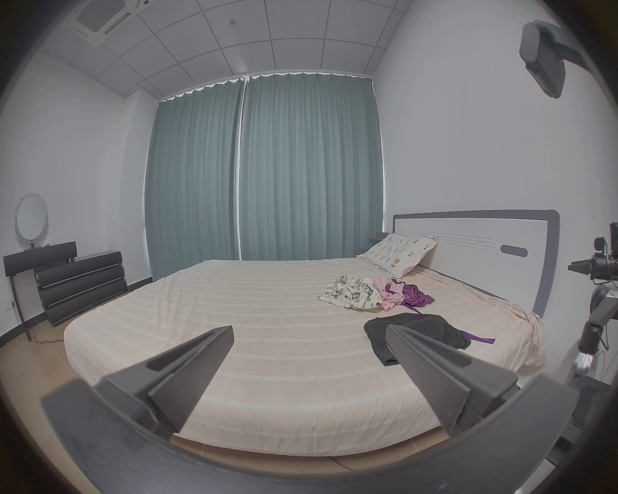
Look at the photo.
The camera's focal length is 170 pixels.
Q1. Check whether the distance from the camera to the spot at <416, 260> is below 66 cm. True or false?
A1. False

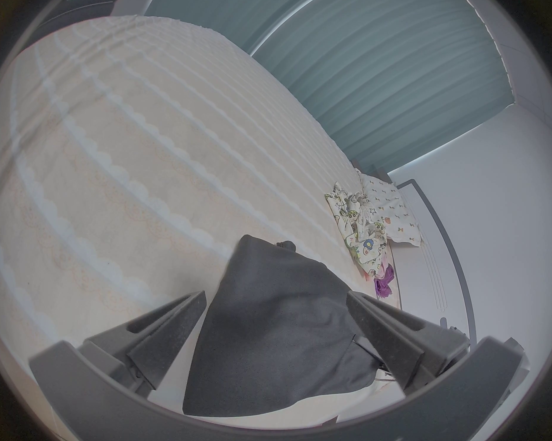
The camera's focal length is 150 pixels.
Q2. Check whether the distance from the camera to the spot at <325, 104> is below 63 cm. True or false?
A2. False

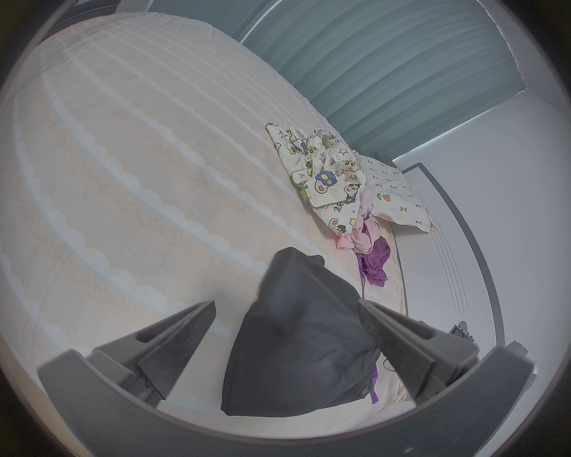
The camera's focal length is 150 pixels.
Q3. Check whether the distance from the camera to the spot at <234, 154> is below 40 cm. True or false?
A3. True

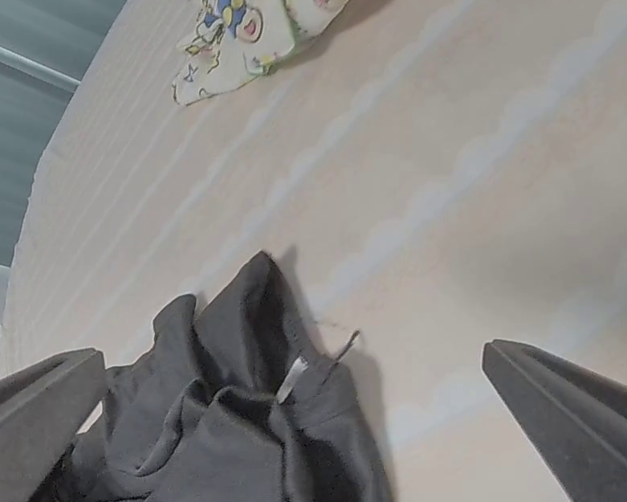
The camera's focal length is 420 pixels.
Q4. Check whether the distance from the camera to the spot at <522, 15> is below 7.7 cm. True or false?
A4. False

